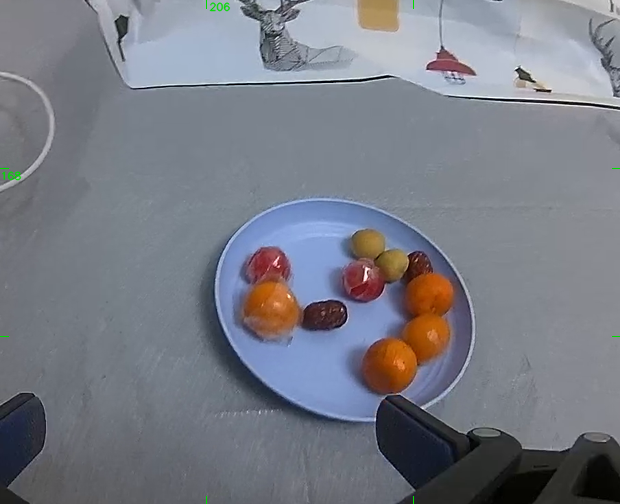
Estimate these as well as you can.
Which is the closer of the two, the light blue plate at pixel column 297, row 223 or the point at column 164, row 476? The point at column 164, row 476.
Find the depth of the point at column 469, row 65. 27.3 inches.
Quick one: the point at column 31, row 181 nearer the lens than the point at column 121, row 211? Yes.
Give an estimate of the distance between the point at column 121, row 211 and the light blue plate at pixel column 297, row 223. 5.7 inches.
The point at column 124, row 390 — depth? 11.3 inches.
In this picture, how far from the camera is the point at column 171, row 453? 11.0 inches.
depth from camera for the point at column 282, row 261 14.7 inches.
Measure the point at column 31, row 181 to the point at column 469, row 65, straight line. 24.4 inches.
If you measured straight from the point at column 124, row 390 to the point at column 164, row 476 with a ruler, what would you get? 2.3 inches.
